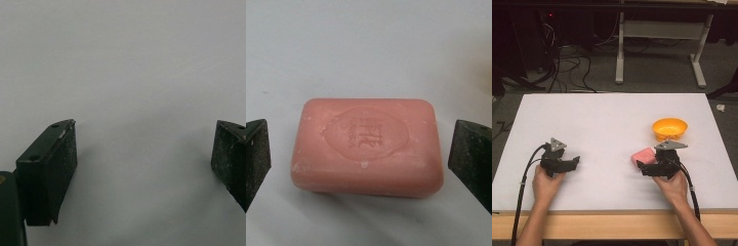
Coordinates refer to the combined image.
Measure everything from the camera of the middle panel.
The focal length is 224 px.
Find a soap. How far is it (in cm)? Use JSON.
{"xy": [365, 147], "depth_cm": 11.3}
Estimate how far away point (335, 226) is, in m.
0.120
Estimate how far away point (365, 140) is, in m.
0.115
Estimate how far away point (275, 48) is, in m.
0.209
